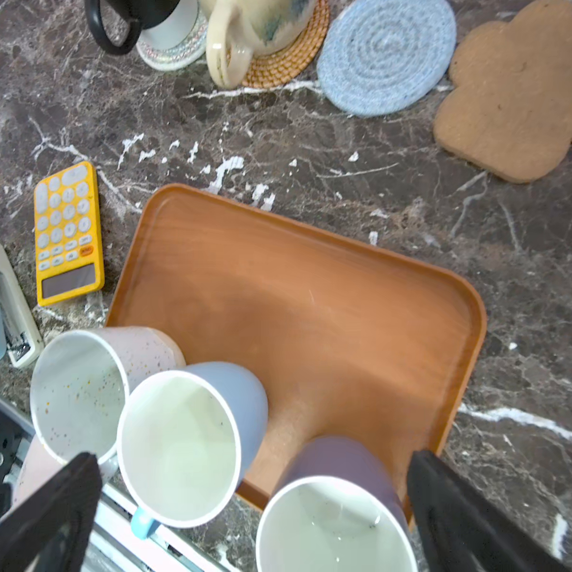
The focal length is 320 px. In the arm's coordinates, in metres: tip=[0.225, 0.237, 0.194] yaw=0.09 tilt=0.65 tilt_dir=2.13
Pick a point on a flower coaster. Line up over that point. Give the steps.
Flower coaster: pixel (529, 89)
Spot straight below the gripper: (319, 373)
Offset right in the picture ≈ 0.157 m
Offset up in the picture ≈ 0.198 m
Picture right, in the arm's axes = (cos(yaw), sin(yaw)) = (cos(0.09), sin(0.09)) = (0.996, 0.090)
Picture up, in the arm's axes = (-sin(yaw), cos(yaw)) = (-0.090, 0.996)
Move = offset right × picture right + offset up × picture up = 0.157 × (0.996, 0.090) + 0.198 × (-0.090, 0.996) = (0.139, 0.211) m
Target = tip + move = (0.225, 0.237) + (0.139, 0.211) = (0.364, 0.448) m
Length of the move = √(0.139² + 0.211²) = 0.253 m
Lined up before moving (within 0.02 m)? 0.253 ≥ 0.02, so no
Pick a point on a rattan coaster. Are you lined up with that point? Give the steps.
Rattan coaster: pixel (296, 60)
Spot straight below the gripper: (319, 373)
Offset right in the picture ≈ -0.013 m
Offset up in the picture ≈ 0.263 m
Picture right, in the arm's axes = (cos(yaw), sin(yaw)) = (cos(0.09), sin(0.09)) = (0.996, 0.090)
Picture up, in the arm's axes = (-sin(yaw), cos(yaw)) = (-0.090, 0.996)
Move = offset right × picture right + offset up × picture up = -0.013 × (0.996, 0.090) + 0.263 × (-0.090, 0.996) = (-0.037, 0.261) m
Target = tip + move = (0.225, 0.237) + (-0.037, 0.261) = (0.188, 0.498) m
Length of the move = √((-0.037)² + 0.261²) = 0.264 m
Lined up (within 0.02 m)? 0.264 ≥ 0.02, so no
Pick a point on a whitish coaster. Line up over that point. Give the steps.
Whitish coaster: pixel (188, 49)
Spot straight below the gripper: (319, 373)
Offset right in the picture ≈ -0.124 m
Offset up in the picture ≈ 0.301 m
Picture right, in the arm's axes = (cos(yaw), sin(yaw)) = (cos(0.09), sin(0.09)) = (0.996, 0.090)
Picture up, in the arm's axes = (-sin(yaw), cos(yaw)) = (-0.090, 0.996)
Move = offset right × picture right + offset up × picture up = -0.124 × (0.996, 0.090) + 0.301 × (-0.090, 0.996) = (-0.151, 0.289) m
Target = tip + move = (0.225, 0.237) + (-0.151, 0.289) = (0.074, 0.526) m
Length of the move = √((-0.151)² + 0.289²) = 0.326 m
Lined up before moving (within 0.02 m)? 0.326 ≥ 0.02, so no
